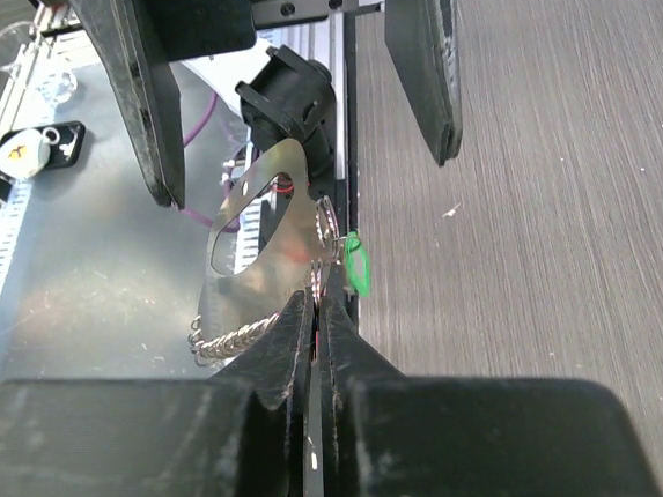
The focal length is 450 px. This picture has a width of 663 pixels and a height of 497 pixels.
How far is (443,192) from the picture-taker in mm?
487

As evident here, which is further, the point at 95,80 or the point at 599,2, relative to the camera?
the point at 95,80

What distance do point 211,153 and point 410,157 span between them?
0.256 meters

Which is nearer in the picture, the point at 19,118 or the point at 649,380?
the point at 649,380

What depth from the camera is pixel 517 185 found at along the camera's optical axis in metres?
0.469

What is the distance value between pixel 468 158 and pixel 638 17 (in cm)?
25.6

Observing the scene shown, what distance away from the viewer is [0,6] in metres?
2.427

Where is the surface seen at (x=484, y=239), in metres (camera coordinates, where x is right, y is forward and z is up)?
(0.153, 0.455, 0.009)

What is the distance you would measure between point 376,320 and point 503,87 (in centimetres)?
30.7

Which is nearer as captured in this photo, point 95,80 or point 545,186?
point 545,186

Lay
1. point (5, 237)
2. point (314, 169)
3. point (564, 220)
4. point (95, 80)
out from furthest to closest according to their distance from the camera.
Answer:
point (95, 80) > point (5, 237) > point (314, 169) > point (564, 220)

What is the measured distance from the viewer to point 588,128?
1.556ft

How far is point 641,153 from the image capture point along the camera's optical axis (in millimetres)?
450

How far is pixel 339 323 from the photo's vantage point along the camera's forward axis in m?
0.113

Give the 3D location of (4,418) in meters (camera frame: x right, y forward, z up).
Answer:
(-0.024, 0.032, -0.012)

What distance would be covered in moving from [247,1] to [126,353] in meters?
0.438

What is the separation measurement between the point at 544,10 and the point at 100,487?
2.164 ft

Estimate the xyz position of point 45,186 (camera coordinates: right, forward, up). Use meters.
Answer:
(-0.409, 0.636, 0.088)

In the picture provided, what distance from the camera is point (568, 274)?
42.2 centimetres

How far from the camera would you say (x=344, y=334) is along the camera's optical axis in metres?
0.105

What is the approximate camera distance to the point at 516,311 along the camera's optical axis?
0.421 metres

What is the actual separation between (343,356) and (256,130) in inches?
14.80

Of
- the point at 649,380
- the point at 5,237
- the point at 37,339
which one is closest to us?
the point at 649,380
